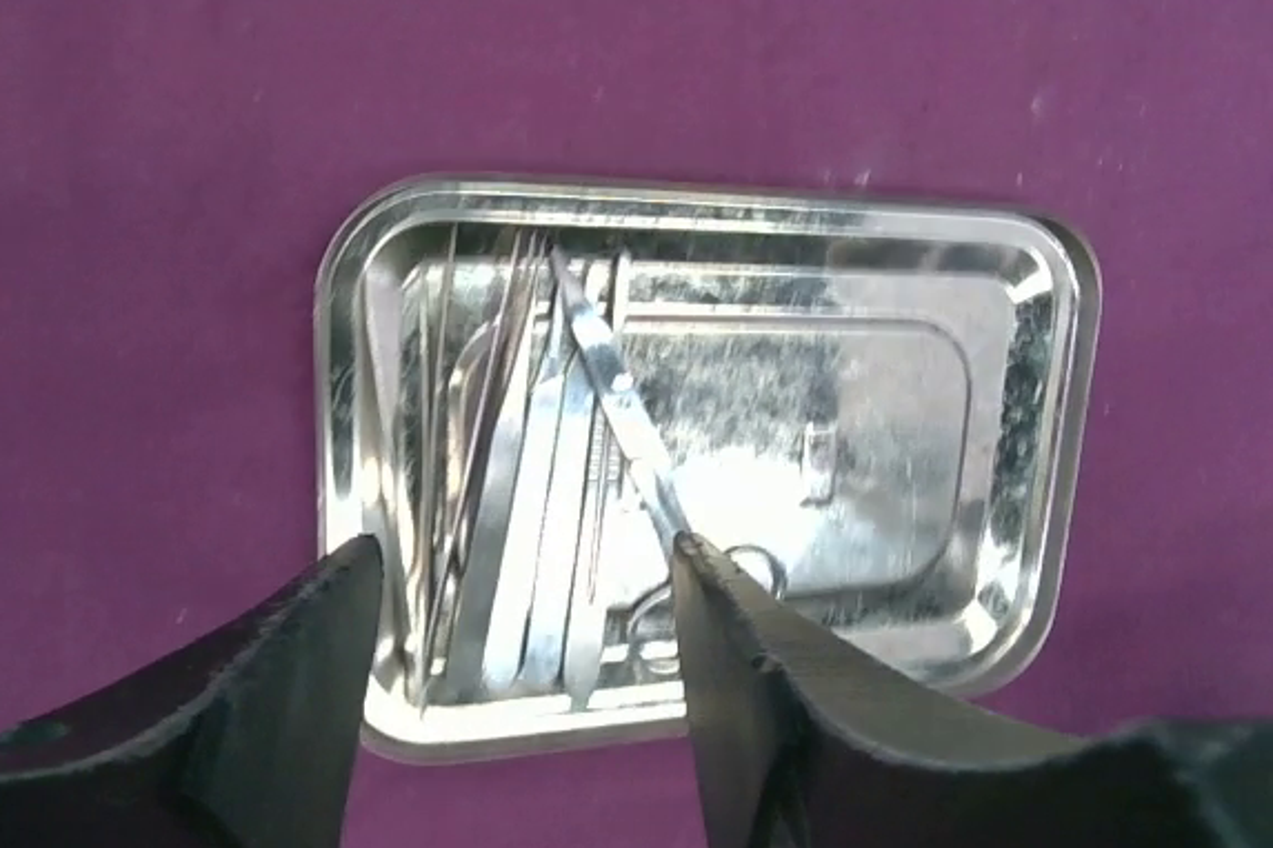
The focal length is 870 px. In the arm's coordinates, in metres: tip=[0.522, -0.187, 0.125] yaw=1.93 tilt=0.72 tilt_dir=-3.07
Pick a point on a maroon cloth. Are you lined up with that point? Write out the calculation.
Maroon cloth: pixel (141, 74)
Going straight down, the gripper lands at: (459, 437)
Offset right in the image ~ -0.075 m
Offset up in the image ~ 0.092 m
Image right, in the arm's axes = (cos(yaw), sin(yaw)) = (cos(1.93), sin(1.93)) = (-0.352, 0.936)
Image up, in the arm's axes = (-sin(yaw), cos(yaw)) = (-0.936, -0.352)
Move = offset right * image right + offset up * image up = -0.075 * (-0.352, 0.936) + 0.092 * (-0.936, -0.352) = (-0.060, -0.103) m
Target = tip + move = (0.522, -0.187) + (-0.060, -0.103) = (0.462, -0.290) m
Length of the move = sqrt((-0.060)**2 + (-0.103)**2) = 0.119 m
Lined up (within 0.02 m)? 0.119 >= 0.02, so no
